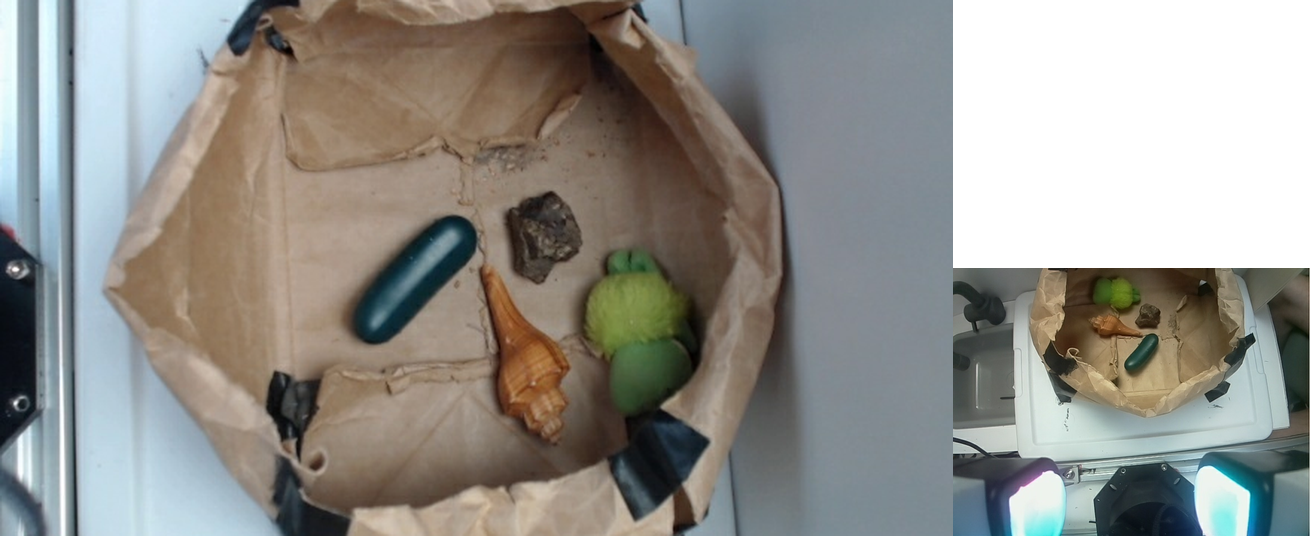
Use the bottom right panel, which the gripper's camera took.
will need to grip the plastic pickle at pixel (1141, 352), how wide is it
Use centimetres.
2.7
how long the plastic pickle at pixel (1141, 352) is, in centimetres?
7.3
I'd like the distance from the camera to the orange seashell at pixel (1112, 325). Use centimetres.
27.9
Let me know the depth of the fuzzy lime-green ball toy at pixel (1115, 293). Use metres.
0.273
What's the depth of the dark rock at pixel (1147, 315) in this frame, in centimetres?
27.8
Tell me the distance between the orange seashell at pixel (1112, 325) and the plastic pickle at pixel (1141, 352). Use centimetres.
6.1
